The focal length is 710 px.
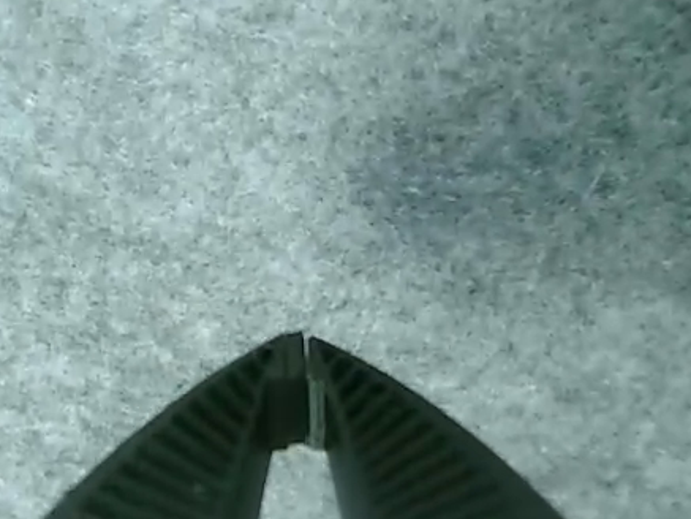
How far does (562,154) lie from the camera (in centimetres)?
14.7

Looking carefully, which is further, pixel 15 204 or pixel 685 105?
pixel 15 204

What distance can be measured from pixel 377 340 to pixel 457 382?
2.1cm

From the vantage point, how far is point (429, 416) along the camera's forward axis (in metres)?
0.107

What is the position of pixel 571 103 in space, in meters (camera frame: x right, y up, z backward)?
(0.046, 0.032, -0.144)

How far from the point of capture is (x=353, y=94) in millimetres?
147

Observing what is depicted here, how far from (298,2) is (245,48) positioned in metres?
0.014

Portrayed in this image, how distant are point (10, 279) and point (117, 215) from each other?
32 mm

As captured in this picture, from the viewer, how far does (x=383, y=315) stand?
16.4 cm

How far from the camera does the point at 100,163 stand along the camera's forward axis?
0.157 meters

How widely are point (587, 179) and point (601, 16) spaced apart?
3.3 centimetres

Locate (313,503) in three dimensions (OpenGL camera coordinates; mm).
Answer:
(-8, -62, -184)

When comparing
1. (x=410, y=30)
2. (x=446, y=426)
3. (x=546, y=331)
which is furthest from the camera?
(x=546, y=331)

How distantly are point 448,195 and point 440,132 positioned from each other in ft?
0.045

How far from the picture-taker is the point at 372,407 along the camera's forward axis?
0.110m

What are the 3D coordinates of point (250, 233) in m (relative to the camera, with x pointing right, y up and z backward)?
(-0.021, 0.006, -0.160)

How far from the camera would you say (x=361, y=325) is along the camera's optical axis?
16.5cm

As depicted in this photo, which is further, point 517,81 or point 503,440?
point 503,440

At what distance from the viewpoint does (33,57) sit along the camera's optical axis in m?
0.150

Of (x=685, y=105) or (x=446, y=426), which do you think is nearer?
(x=446, y=426)

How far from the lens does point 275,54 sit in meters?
0.145

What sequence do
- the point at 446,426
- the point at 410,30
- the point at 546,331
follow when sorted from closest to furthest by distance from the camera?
the point at 446,426, the point at 410,30, the point at 546,331

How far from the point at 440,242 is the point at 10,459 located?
125 millimetres
